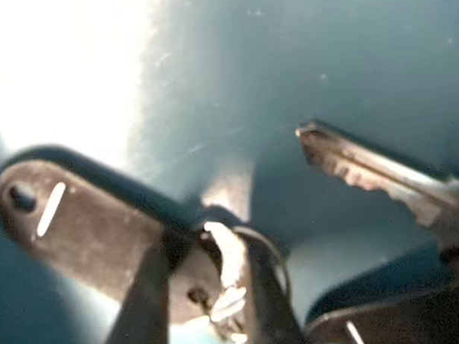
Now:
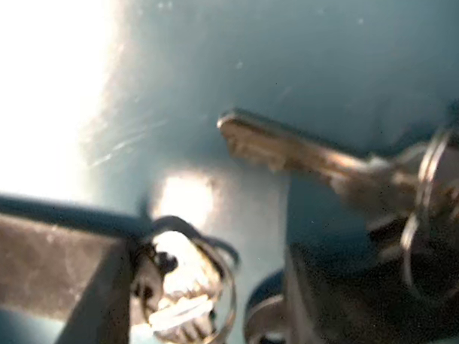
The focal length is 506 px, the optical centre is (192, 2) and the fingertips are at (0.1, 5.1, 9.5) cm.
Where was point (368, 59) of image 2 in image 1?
[452, 80]
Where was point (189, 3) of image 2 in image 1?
[278, 11]
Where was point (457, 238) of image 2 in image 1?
out of view
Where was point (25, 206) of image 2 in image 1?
[106, 177]
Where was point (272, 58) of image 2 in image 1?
[356, 71]
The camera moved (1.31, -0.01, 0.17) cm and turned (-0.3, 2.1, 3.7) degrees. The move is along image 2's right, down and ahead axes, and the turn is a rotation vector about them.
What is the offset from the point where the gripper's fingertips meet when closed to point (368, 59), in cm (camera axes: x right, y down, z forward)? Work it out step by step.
Same point in image 1: (452, 80)
Lens distortion: small
Without the rotation = (452, 80) rotated by (0.3, -2.1, -3.7) degrees = (433, 60)
Shift in x = 433 − 368 = 65 px
Pixels from centre = 433 − 192 = 241 px
Depth = (focal length × move right − pixels from centre × move ahead) ÷ shift = (506 × 1.31 − 241 × 0.17) ÷ 65 = (662.86 − 40.97) ÷ 65 = 621.89 ÷ 65 = 9.6 cm
Right of the camera = (x − centre x) × depth ÷ focal length = (368 − 192) × 9.6 ÷ 506 = 3.3 cm
Down from the camera = (y − centre y) × depth ÷ focal length = (59 − 2) × 9.6 ÷ 506 = 1.1 cm
From the fingertips = (right, down, depth) − fingertips = (3.3, 1.1, 9.6) − (0.1, 5.1, 9.5) = (3.2, -4.0, 0.1) cm
Between the fingers? no
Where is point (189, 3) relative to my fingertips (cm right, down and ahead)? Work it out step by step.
Same point in image 1: (278, 11)
Lens distortion: small
Without the rotation = (278, 11) rotated by (0.3, -2.1, -3.7) degrees = (259, 3)
Shift in x = 259 − 189 = 70 px
Pixels from centre = 259 − 192 = 67 px
Depth = (focal length × move right − pixels from centre × move ahead) ÷ shift = (506 × 1.31 − 67 × 0.17) ÷ 70 = (662.86 − 11.39) ÷ 70 = 651.47 ÷ 70 = 9.3 cm
Right of the camera = (x − centre x) × depth ÷ focal length = (189 − 192) × 9.3 ÷ 506 = -0.1 cm
Down from the camera = (y − centre y) × depth ÷ focal length = (3 − 2) × 9.3 ÷ 506 = 0.0 cm
From the fingertips = (right, down, depth) − fingertips = (-0.1, 0.0, 9.3) − (0.1, 5.1, 9.5) = (-0.2, -5.1, -0.2) cm
Between the fingers? no
